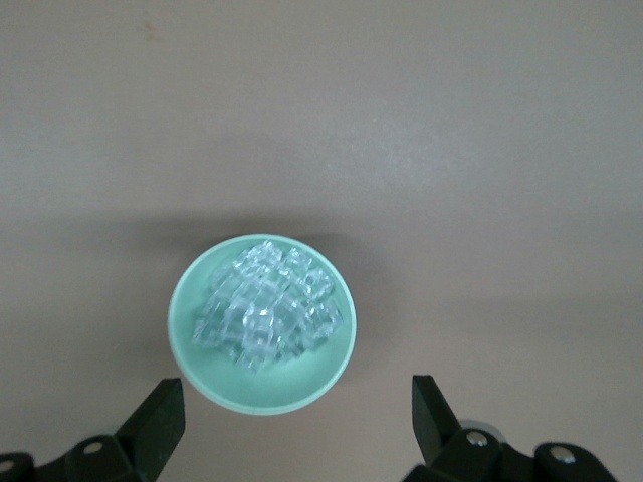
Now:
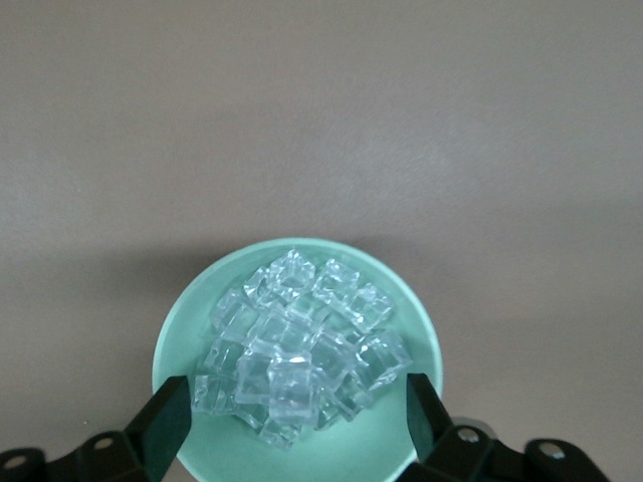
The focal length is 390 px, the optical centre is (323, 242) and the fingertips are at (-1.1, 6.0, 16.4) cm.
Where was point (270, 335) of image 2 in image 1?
[248, 296]
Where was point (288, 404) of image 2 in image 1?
[256, 341]
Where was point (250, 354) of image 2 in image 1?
[233, 308]
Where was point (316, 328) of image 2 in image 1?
[280, 295]
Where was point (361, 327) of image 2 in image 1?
[309, 296]
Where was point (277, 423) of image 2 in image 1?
[249, 354]
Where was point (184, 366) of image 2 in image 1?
[189, 312]
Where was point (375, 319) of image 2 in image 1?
[318, 292]
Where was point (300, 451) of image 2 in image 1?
[263, 374]
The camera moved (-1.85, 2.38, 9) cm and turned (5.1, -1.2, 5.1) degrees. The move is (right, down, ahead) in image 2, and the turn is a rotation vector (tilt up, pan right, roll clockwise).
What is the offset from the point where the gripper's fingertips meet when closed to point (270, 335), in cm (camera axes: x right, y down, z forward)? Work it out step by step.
Same point in image 1: (248, 296)
Lens distortion: small
Corrected for the turn = (248, 296) rotated by (-5.1, 1.2, -5.1) degrees = (262, 338)
Disparity in x = 262 - 270 = -8 px, too small to triangulate
Depth by eye ≈ 20.6 cm
Right of the camera = (x - centre x) × depth / focal length = (270 - 323) × 20.6 / 390 = -2.8 cm
Down from the camera = (y - centre y) × depth / focal length = (335 - 242) × 20.6 / 390 = 4.9 cm
From the fingertips = (right, down, depth) - fingertips = (-2.8, 4.9, 20.6) - (-1.1, 6.0, 16.4) = (-1.7, -1.1, 4.2) cm
Between the fingers? no
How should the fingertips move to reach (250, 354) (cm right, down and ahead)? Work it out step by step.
Same point in image 1: (233, 308)
Lens distortion: small
Corrected for the turn = (233, 308) rotated by (-5.1, 1.2, -5.1) degrees = (248, 351)
Disparity in y = 351 - 354 = -3 px, too small to triangulate
Depth by eye ≈ 20.5 cm
Right of the camera = (x - centre x) × depth / focal length = (250 - 323) × 20.5 / 390 = -3.8 cm
Down from the camera = (y - centre y) × depth / focal length = (354 - 242) × 20.5 / 390 = 5.9 cm
From the fingertips = (right, down, depth) - fingertips = (-3.8, 5.9, 20.5) - (-1.1, 6.0, 16.4) = (-2.7, -0.1, 4.1) cm
Between the fingers? no
